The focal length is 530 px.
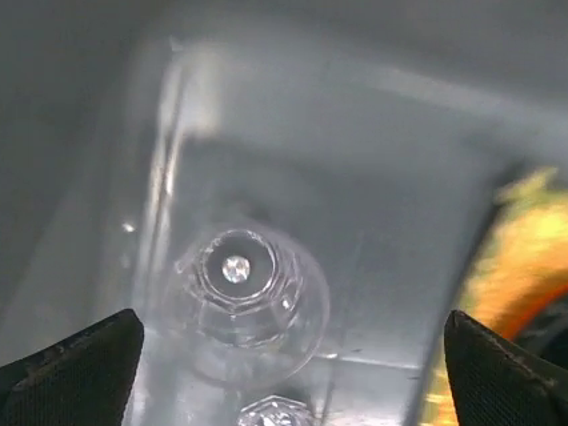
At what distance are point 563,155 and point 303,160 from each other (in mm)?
133

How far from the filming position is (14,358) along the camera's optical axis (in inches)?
10.18

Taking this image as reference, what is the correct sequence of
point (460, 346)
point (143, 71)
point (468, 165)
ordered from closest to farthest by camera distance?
1. point (460, 346)
2. point (143, 71)
3. point (468, 165)

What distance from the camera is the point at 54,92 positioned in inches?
9.41

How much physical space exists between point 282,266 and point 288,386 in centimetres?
6.7

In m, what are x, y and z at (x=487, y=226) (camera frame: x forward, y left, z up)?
(0.266, -0.105, -0.007)

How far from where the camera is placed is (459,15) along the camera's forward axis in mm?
247

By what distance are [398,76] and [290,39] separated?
0.172 feet

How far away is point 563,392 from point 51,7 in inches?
9.45

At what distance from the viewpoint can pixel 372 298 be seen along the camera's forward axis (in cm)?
26.9

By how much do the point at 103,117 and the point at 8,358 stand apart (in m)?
0.128

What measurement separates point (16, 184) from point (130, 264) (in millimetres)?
61

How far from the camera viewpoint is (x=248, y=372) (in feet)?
0.885

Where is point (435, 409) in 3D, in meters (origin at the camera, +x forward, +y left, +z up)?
(0.275, -0.083, -0.107)

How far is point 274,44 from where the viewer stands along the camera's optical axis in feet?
0.780

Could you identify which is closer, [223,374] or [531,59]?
[531,59]

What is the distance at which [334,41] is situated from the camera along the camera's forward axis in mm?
237

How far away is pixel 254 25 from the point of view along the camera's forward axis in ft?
0.767

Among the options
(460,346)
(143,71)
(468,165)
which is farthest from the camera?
(468,165)

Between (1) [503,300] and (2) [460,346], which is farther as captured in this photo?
(1) [503,300]

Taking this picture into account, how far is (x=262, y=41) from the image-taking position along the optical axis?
23.8cm

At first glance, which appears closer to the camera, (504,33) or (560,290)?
(504,33)

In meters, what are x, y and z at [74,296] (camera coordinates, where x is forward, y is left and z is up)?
(0.255, 0.101, -0.040)
